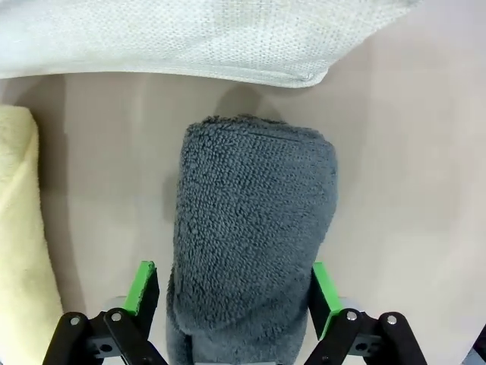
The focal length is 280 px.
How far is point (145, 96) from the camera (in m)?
0.16
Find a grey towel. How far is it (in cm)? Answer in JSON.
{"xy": [254, 228], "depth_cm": 10.1}
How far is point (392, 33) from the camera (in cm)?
14.7
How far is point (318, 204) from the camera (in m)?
0.11
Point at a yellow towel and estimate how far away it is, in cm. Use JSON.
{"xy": [19, 228], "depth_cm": 13.2}
